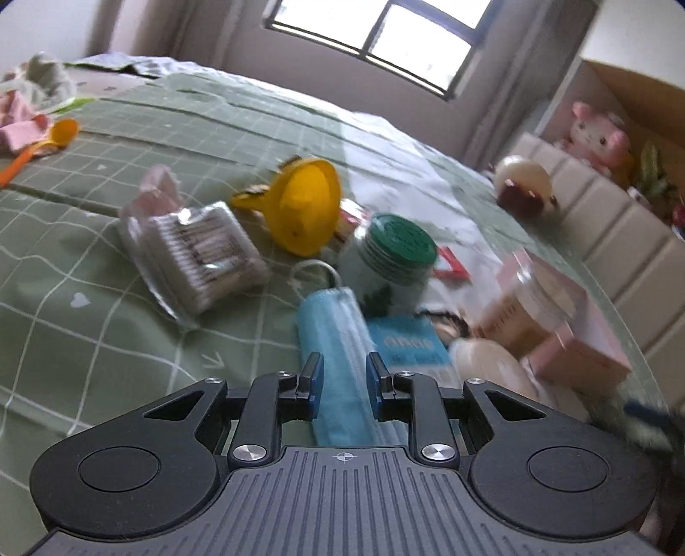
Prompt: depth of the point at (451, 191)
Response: roughly 76.4 cm

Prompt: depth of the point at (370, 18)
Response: roughly 154.4 cm

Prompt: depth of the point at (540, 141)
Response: roughly 111.5 cm

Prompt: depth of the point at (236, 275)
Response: roughly 22.1 cm

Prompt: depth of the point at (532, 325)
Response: roughly 26.5 cm

